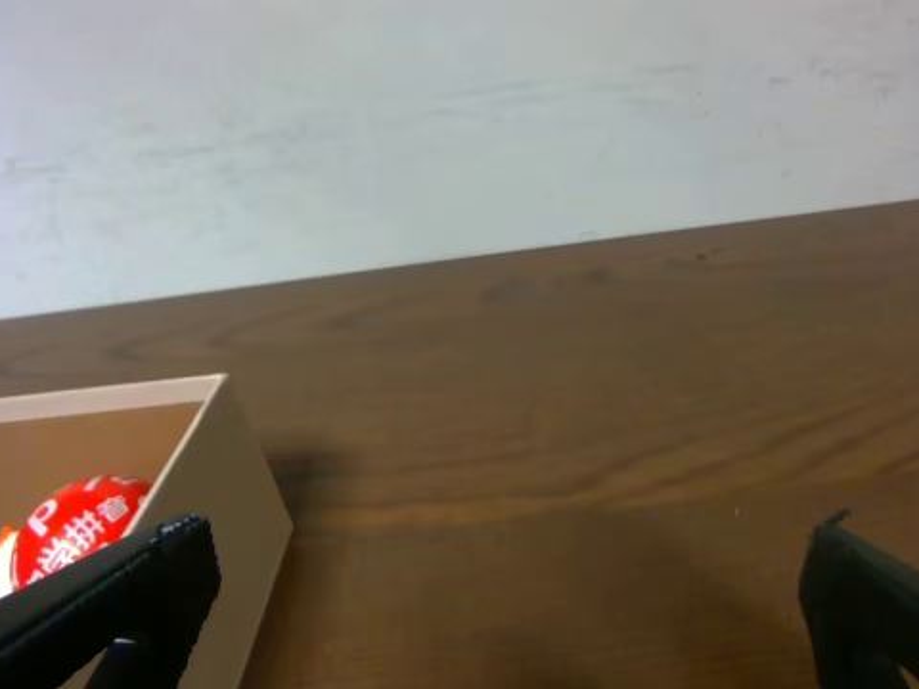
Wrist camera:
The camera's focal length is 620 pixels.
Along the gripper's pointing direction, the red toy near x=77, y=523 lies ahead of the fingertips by one hundred eighteen millimetres.
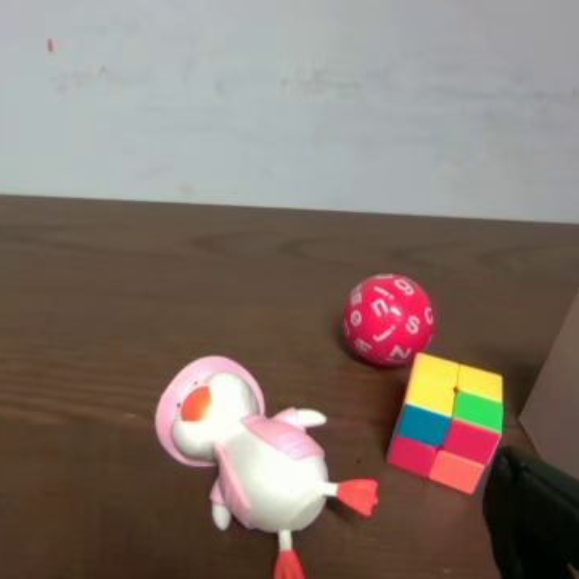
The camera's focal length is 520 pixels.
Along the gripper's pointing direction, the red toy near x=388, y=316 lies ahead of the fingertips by two hundred thirty-two millimetres.
